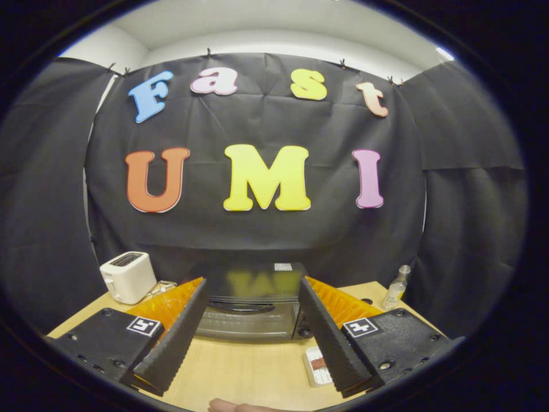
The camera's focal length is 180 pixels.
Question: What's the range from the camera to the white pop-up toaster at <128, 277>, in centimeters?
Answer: I'd say 40.2 cm.

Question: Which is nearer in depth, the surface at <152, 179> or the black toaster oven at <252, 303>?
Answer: The black toaster oven at <252, 303> is nearer.

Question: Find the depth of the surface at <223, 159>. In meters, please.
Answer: Its depth is about 0.690 m.

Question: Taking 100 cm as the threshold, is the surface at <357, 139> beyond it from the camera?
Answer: No.

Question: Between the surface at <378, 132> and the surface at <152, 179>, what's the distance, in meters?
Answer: About 1.090 m, straight-line.

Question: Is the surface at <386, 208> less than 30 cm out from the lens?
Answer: No.

